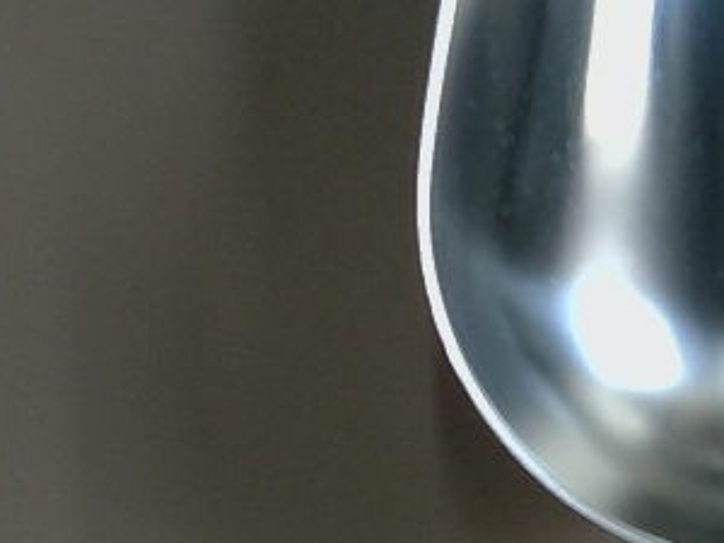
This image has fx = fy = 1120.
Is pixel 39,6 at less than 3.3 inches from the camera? No
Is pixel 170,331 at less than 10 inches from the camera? Yes
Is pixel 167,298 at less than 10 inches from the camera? Yes
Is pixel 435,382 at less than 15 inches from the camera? Yes
